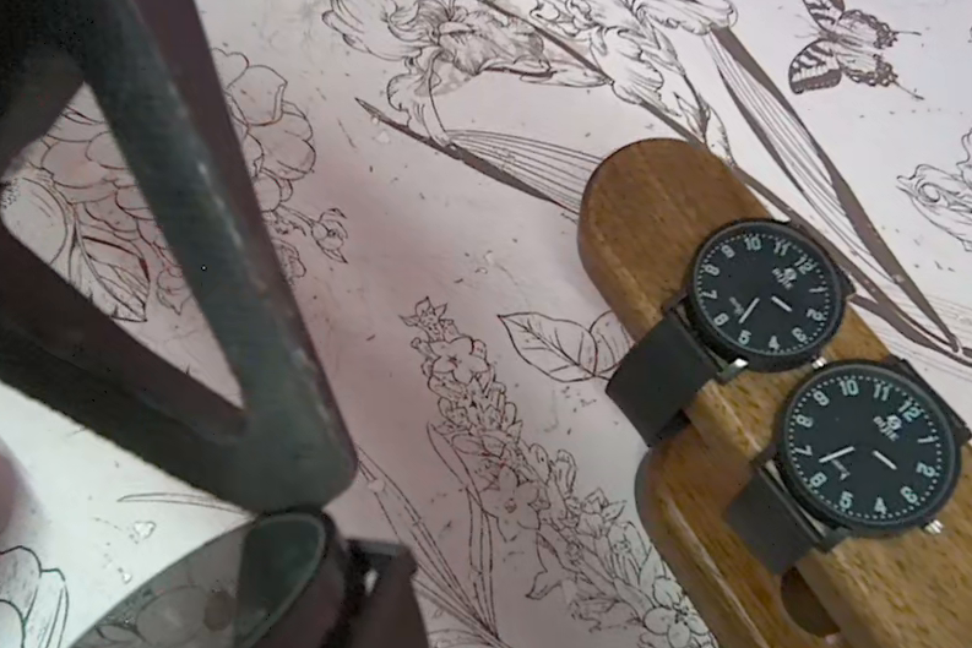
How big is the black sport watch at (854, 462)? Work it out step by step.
Actual size ≈ 5.8 cm
Edge pixels: (755, 554), (932, 391)
Apparent size = √((932 − 755)² + (554 − 391)²) = 241 px
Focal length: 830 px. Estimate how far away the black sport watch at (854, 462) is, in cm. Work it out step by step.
Distance = focal length × actual size / apparent size = 830 × 5.8 / 241 = 20.0 cm
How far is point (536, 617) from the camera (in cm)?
26.2
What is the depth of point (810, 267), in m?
0.223
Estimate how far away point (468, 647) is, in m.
0.256
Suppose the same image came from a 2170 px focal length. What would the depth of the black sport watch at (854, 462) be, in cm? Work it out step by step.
Distance = focal length × actual size / apparent size = 2170 × 5.8 / 241 = 52.2 cm
